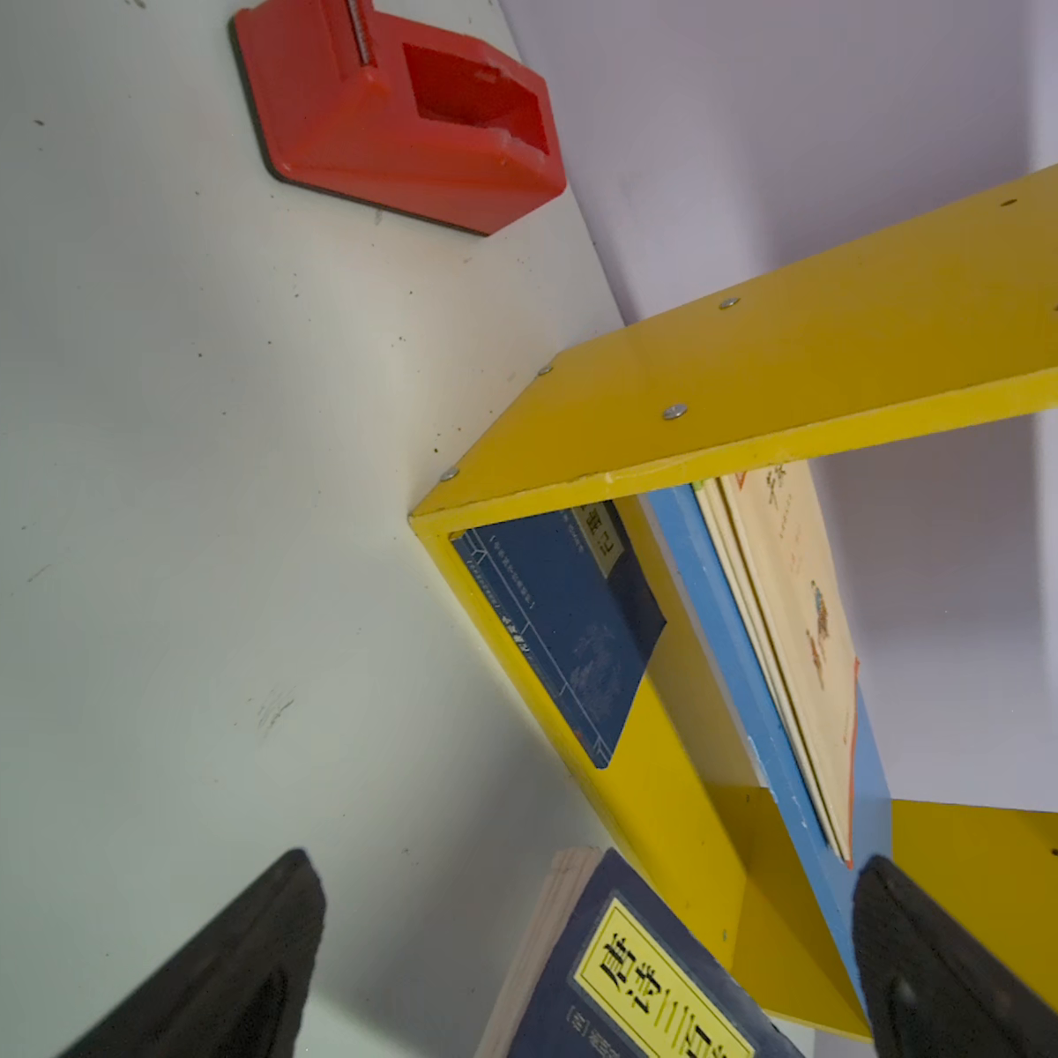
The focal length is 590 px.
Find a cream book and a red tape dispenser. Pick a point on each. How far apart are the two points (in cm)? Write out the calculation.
Cream book: at (743, 497), depth ≈ 26.1 cm
Red tape dispenser: at (402, 119), depth ≈ 24.7 cm
Difference in the image plane ≈ 20.7 cm
Depth difference = 26.1 − 24.7 = 1.4 cm
Straight-line distance = √(difference in the image plane² + depth difference²) = √(20.7² + 1.4²) = 20.7 cm
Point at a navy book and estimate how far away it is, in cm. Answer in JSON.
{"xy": [614, 986], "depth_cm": 22.2}
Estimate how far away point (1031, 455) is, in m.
0.526
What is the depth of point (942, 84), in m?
0.399
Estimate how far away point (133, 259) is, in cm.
21.2
